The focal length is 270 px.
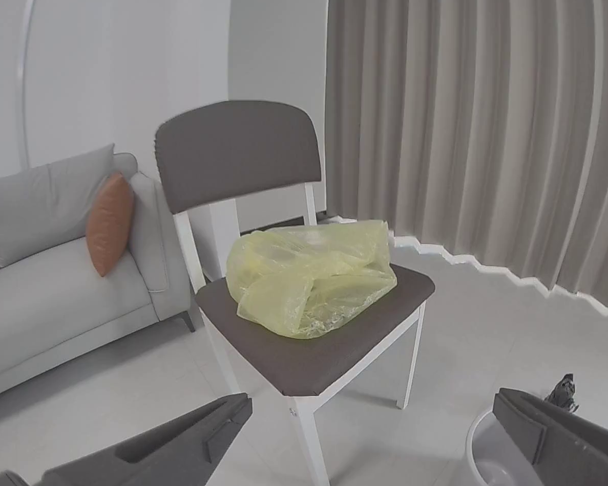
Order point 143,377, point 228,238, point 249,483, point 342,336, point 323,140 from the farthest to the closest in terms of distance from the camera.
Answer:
point 323,140 > point 228,238 > point 143,377 > point 249,483 > point 342,336

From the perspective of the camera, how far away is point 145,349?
1.01m

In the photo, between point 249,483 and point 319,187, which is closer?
point 249,483

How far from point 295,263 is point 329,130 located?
199.4cm

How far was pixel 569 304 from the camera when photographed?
36.09 inches

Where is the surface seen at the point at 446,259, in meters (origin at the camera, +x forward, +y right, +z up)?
(1.530, 0.907, -0.097)

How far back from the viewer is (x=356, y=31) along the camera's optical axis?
1.70 meters

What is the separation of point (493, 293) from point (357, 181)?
1337mm

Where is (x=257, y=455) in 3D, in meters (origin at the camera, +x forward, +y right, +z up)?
(0.582, -0.150, -0.550)

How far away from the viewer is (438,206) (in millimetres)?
1576

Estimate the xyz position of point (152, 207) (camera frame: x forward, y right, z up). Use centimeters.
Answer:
(87.1, -51.5, 12.3)

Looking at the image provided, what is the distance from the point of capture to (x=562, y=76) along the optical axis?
0.77 m

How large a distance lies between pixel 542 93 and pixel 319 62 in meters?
1.64

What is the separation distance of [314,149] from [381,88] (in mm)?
1376

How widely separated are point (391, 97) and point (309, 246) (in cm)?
158.3

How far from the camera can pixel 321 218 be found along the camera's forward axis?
2398mm

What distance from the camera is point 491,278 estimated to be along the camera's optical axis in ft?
4.14

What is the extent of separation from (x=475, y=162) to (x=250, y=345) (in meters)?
1.50

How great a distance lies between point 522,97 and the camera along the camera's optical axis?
983 millimetres

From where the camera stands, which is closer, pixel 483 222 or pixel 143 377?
pixel 143 377

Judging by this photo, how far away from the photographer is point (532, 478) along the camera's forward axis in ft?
0.97

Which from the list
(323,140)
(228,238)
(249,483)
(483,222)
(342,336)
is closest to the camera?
(342,336)
